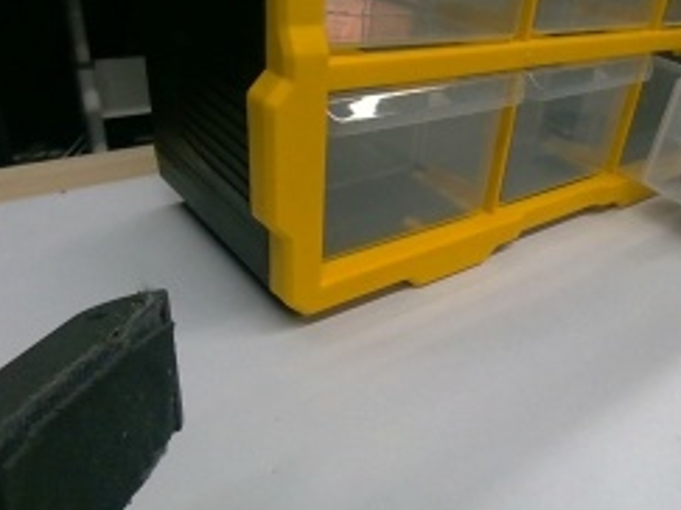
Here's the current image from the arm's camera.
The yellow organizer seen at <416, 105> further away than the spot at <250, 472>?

yes

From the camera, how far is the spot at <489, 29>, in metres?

0.28 metres

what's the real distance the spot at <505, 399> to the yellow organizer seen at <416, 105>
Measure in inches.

5 inches

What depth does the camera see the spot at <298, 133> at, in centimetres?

23 centimetres

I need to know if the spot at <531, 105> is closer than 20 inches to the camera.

yes

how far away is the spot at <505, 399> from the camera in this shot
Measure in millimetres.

254 millimetres

